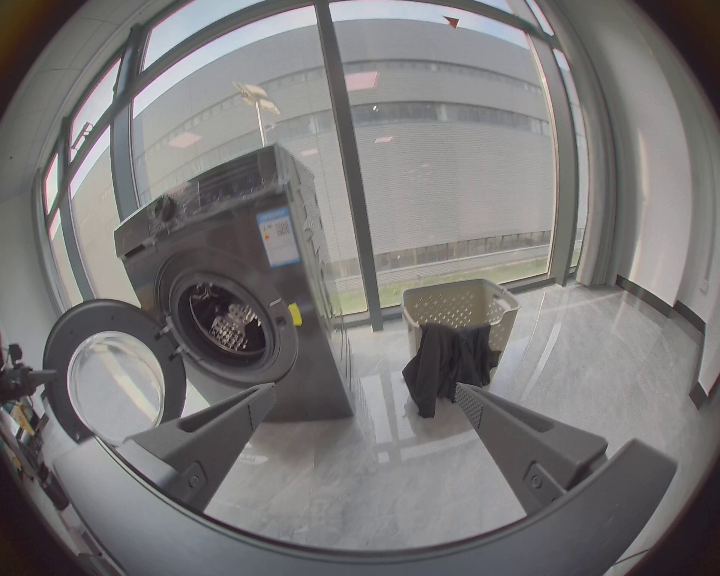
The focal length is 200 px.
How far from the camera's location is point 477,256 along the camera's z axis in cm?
114.4

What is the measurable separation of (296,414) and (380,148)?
1.238m

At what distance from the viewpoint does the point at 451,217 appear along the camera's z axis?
1012 mm

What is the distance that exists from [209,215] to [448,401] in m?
0.920

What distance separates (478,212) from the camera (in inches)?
39.59

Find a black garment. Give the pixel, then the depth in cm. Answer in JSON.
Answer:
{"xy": [446, 359], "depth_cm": 52.3}

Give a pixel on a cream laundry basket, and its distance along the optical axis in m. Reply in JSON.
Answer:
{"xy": [462, 304], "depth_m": 0.766}

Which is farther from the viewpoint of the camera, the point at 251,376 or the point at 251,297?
the point at 251,376

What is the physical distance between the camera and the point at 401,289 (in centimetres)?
118.3

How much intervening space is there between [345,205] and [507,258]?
45.41 inches

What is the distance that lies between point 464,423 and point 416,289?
0.528 metres

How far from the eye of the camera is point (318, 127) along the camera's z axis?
30.70 inches

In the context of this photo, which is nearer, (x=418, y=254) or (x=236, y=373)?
(x=236, y=373)

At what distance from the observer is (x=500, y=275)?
47.86 inches

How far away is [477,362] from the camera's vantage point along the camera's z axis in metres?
0.534

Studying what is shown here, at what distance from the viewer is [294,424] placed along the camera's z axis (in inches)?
25.21

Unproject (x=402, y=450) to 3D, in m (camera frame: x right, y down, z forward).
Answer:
(0.135, 0.524, 0.506)

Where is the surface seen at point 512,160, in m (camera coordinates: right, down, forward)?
(0.940, -0.790, 0.875)

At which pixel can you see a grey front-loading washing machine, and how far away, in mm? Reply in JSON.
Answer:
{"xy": [225, 248], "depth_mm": 366}

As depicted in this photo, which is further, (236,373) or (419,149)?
(419,149)
